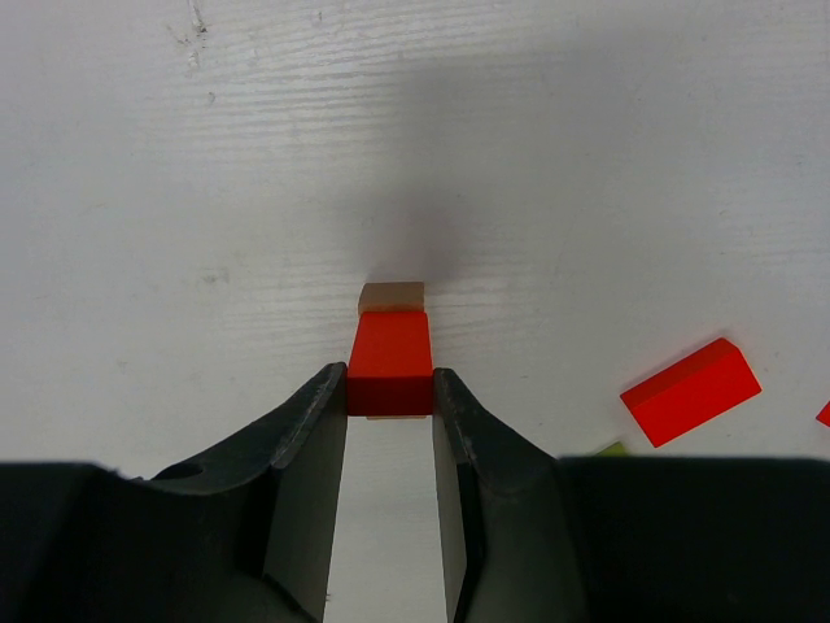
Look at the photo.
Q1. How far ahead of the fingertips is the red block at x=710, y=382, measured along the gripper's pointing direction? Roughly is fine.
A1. ~3 centimetres

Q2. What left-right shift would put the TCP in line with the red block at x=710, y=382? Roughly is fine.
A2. 13 centimetres to the right

